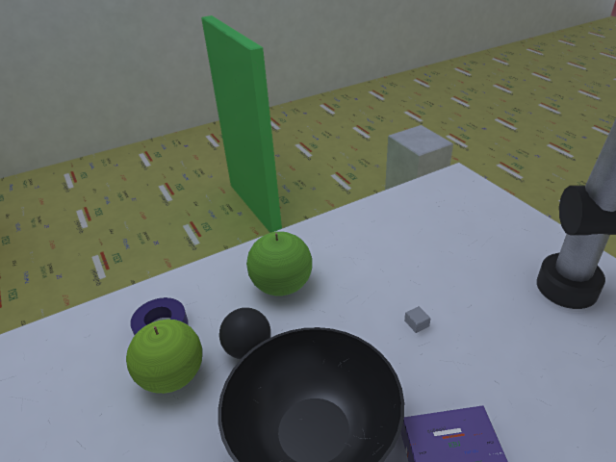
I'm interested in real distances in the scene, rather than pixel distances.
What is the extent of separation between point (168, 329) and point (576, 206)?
45.1 centimetres

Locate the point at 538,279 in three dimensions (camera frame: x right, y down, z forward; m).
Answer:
(0.293, 0.062, 0.606)

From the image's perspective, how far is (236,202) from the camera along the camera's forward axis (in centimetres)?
225.4

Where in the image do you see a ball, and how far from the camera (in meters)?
(243,331), 0.517 meters

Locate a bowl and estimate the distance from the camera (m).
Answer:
[311, 400], 0.501 m

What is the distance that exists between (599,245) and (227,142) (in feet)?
5.915

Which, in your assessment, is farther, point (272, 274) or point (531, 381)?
point (272, 274)

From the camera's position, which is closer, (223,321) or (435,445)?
(435,445)

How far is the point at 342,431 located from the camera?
47.2cm

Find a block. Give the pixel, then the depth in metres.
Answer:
[417, 319], 0.562 metres

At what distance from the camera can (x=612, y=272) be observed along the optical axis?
0.626m

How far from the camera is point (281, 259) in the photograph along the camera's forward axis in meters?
0.579

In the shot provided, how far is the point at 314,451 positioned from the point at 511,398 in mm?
209

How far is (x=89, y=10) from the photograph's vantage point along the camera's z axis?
232.3 centimetres

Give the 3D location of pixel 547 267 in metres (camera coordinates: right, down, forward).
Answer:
(0.297, 0.045, 0.592)

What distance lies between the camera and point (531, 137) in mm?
2616

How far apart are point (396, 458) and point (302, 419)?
0.318 feet

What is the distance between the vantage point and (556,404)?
0.484m

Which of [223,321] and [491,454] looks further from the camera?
[223,321]

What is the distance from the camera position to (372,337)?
566 mm
